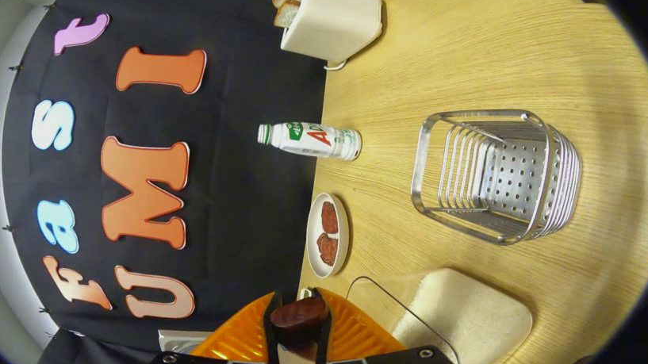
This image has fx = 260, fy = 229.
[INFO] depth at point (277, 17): 0.353 m
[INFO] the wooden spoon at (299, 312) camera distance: 0.101 m
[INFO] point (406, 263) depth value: 0.313 m
